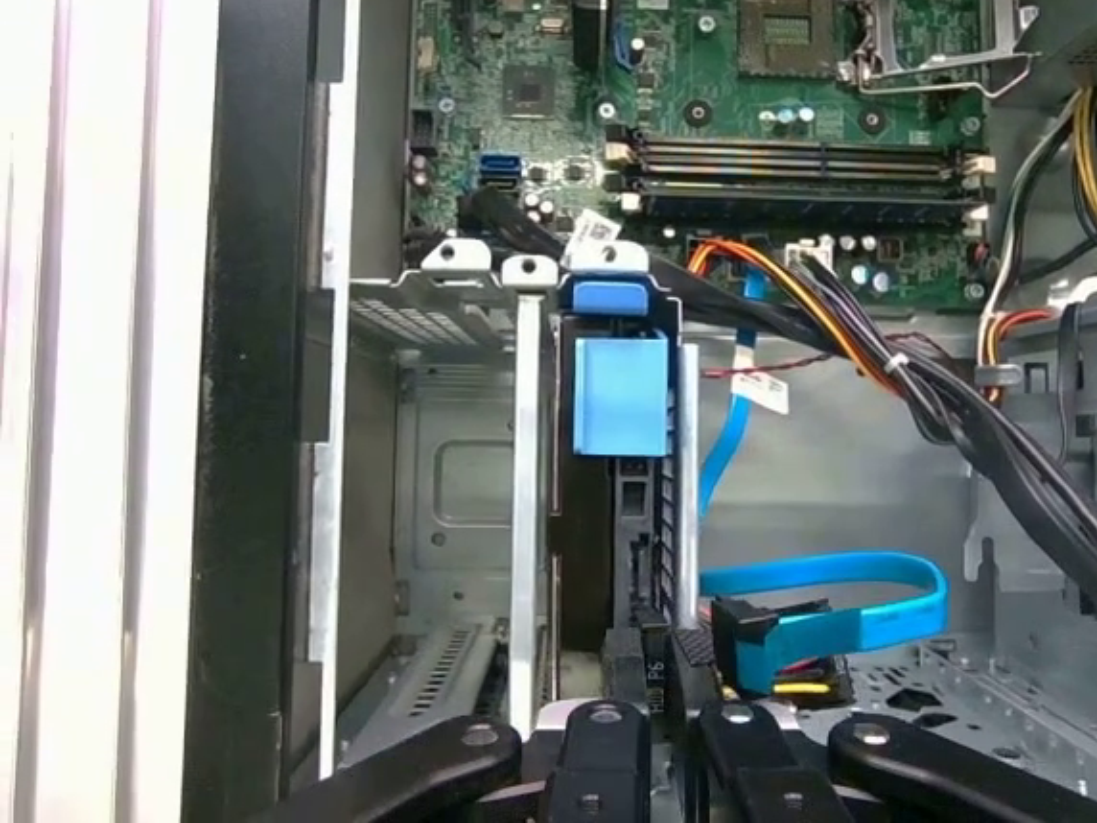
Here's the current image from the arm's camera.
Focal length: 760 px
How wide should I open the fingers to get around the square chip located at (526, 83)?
Approximately 21 millimeters.
